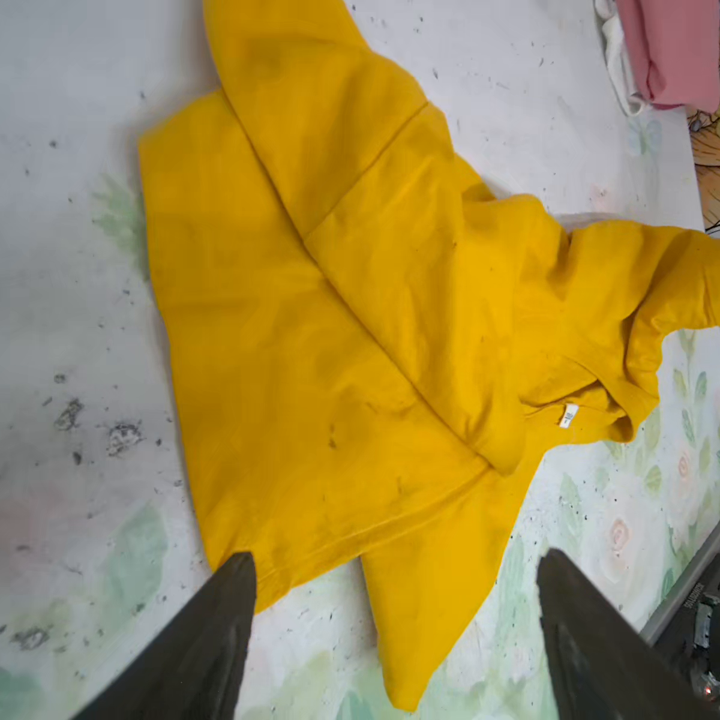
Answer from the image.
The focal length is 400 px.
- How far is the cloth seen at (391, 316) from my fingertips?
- 9.5 centimetres.
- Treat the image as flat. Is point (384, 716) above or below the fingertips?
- Below.
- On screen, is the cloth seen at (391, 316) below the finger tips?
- No.
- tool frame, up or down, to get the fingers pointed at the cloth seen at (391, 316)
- Up.
